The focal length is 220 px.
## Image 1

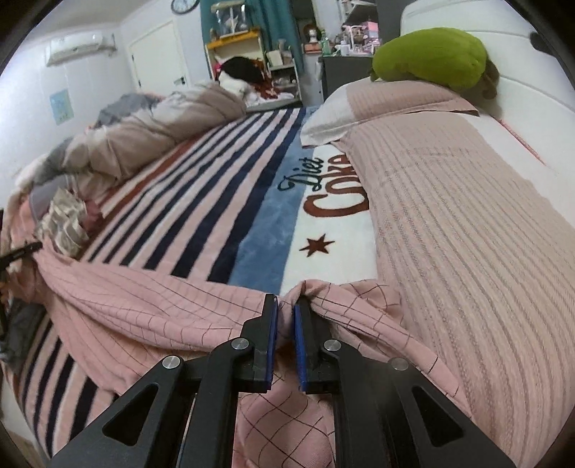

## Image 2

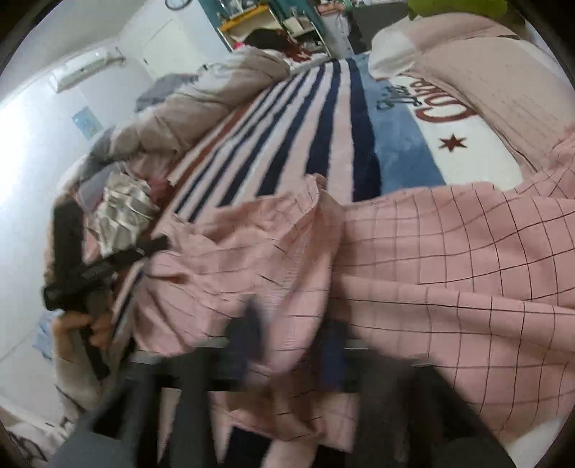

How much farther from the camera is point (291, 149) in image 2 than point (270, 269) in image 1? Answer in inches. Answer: 2.8 inches
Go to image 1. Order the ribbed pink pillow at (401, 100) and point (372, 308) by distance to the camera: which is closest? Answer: Point (372, 308)
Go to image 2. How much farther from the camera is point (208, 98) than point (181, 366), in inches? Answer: About 23.1 inches
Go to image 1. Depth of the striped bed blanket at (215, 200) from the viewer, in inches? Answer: About 15.6 inches
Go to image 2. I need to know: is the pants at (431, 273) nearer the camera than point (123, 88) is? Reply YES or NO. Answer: YES
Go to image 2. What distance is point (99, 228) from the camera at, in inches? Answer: About 18.4 inches
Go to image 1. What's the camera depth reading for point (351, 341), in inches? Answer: About 4.1 inches
